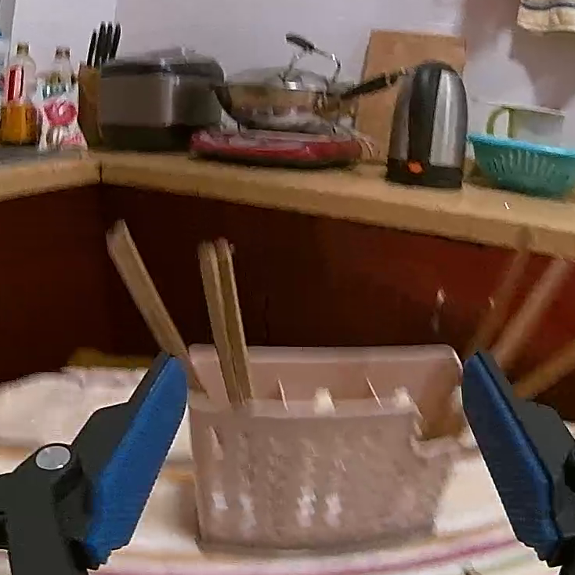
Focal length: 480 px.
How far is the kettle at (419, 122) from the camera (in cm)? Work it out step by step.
Physical size ≈ 13.7 cm
Endpoints: (392, 120), (467, 128)
Size in pixels = √((467 − 392)² + (128 − 120)²) = 75 px
Depth = focal length × physical size / size in pixels = 480 × 13.7 / 75 = 87.7 cm
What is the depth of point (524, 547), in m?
0.305
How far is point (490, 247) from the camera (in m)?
0.665
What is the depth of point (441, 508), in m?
0.355
